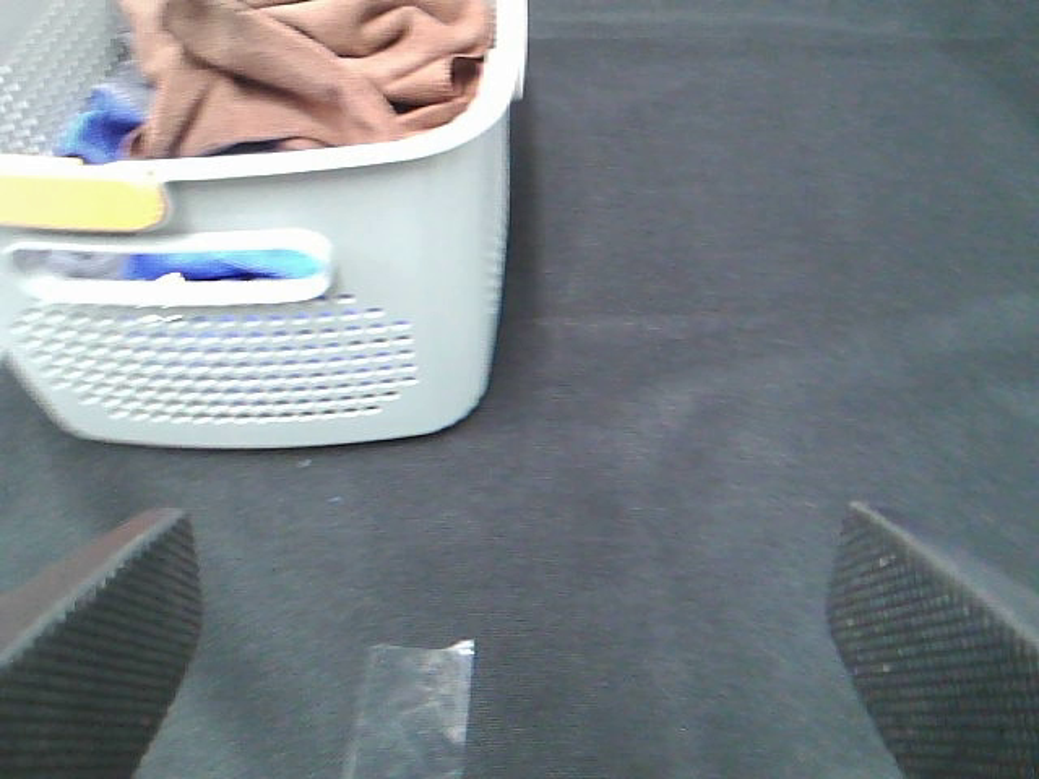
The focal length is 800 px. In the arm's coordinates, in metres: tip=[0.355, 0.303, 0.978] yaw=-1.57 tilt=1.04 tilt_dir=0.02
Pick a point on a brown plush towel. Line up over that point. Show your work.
Brown plush towel: pixel (310, 65)
Going straight down, the gripper lands: below the picture
Offset right in the picture ≈ -0.117 m
Offset up in the picture ≈ 0.355 m
Picture right, in the arm's axes = (cos(yaw), sin(yaw)) = (cos(-1.57), sin(-1.57)) = (0.001, -1.000)
Picture up, in the arm's axes = (-sin(yaw), cos(yaw)) = (1.000, 0.001)
Move = offset right * picture right + offset up * picture up = -0.117 * (0.001, -1.000) + 0.355 * (1.000, 0.001) = (0.355, 0.117) m
Target = tip + move = (0.355, 0.303) + (0.355, 0.117) = (0.710, 0.420) m
Distance to move = sqrt(0.355^2 + 0.117^2) = 0.374 m
Lined up to begin with (within 0.02 m)? 0.374 >= 0.02, so no
